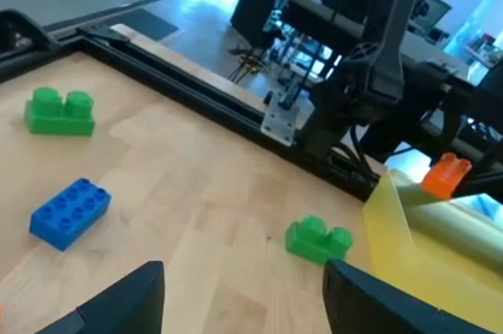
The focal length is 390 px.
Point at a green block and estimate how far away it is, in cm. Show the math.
Position in the image: (55, 117)
Opposite edges: (26, 109), (90, 112)
Apparent size = √((90 - 26)² + (112 - 109)²) = 64 px
Physical size ≈ 6.1 cm
Depth = focal length · physical size / apparent size = 390 · 6.1 / 64 = 37.2 cm
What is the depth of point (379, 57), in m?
0.466
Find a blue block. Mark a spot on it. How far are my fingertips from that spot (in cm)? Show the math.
Where the fingertips would meet: at (241, 284), depth ≈ 11.0 cm
Blue block: at (70, 213), depth ≈ 30.2 cm
Forward = object depth - fingertip depth = 30.2 - 11.0 = 19.2 cm
Right of the fingertips ≈ -11.5 cm
Down from the fingertips ≈ -2.1 cm
Total distance = √(forward² + right² + down²) = √(19.2² + (-11.5)² + (-2.1)²) = 22.5 cm
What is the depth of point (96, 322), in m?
0.071
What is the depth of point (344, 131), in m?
0.535
